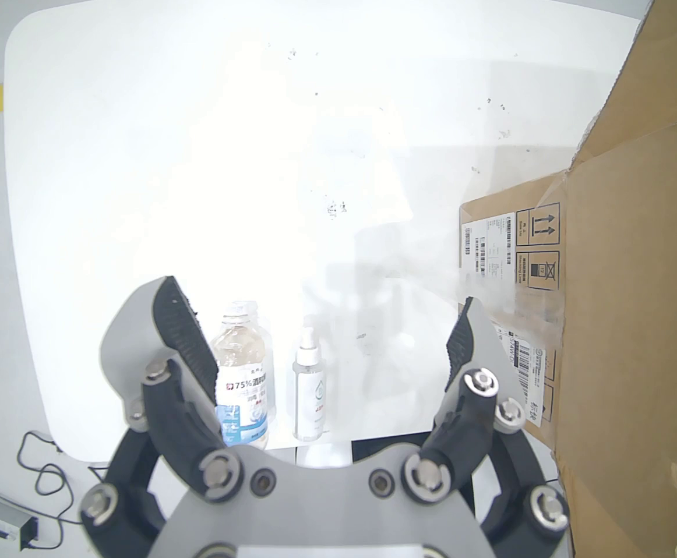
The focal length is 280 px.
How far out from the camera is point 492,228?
0.295 m

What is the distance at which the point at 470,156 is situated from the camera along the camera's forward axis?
1.204ft

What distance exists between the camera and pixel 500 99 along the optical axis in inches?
14.43

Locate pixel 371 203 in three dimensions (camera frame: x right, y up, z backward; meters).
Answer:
(0.041, 0.095, -0.355)

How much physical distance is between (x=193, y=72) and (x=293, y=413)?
444 millimetres

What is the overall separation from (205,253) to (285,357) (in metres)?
0.167

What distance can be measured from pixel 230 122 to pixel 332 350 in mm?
311

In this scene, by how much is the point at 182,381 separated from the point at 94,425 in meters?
0.410

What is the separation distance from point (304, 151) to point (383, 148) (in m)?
0.099

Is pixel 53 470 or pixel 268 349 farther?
pixel 53 470

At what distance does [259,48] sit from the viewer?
32.6 centimetres

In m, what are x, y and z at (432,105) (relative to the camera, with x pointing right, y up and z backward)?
(0.118, 0.220, -0.356)

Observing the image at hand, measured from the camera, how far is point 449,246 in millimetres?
372

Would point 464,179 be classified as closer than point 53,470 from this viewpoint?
Yes

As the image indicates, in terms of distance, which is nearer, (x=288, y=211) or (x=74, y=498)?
(x=288, y=211)

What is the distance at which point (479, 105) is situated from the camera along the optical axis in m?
0.364

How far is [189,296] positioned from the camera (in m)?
0.336

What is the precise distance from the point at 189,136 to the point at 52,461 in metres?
1.288

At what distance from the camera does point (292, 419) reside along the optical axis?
36.2cm

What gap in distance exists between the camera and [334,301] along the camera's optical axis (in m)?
0.359

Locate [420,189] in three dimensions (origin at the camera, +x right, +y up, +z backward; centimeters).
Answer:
(10.5, 11.4, -36.2)
